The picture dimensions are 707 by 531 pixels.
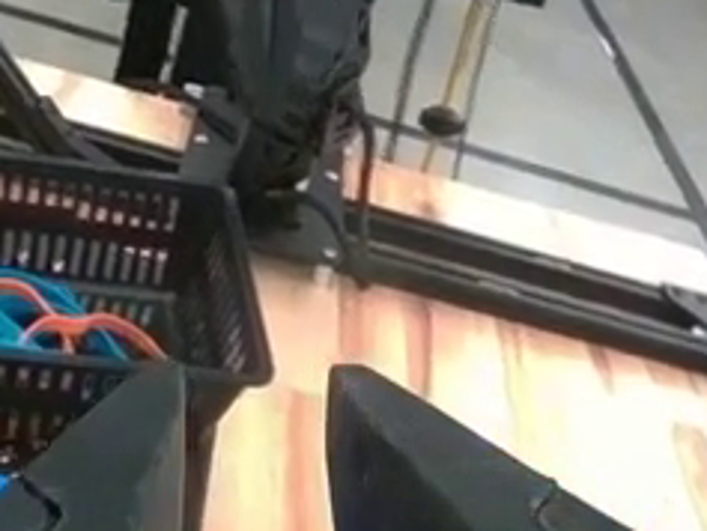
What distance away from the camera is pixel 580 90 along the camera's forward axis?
4.032m

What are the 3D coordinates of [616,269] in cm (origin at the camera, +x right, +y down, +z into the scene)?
(20.9, 0.3, 84.3)

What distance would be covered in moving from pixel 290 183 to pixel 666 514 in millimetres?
314

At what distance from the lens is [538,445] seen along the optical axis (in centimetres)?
63.6

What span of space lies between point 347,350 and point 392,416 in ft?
1.827

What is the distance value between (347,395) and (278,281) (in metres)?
0.583

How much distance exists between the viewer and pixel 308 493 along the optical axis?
0.535 m

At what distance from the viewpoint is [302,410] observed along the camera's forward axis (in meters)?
0.584

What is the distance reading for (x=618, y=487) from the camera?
2.066ft

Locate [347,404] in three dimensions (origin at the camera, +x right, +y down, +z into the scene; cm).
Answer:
(-0.1, 1.4, 9.8)

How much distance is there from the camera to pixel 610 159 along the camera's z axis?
358.1 cm

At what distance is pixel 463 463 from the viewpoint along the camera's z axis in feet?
0.266

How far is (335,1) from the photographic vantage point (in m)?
0.602

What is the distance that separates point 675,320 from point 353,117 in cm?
30.8

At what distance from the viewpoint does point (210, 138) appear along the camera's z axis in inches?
28.33

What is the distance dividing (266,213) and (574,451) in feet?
0.833

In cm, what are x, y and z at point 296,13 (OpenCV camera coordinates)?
(-2.4, -10.1, 38.6)
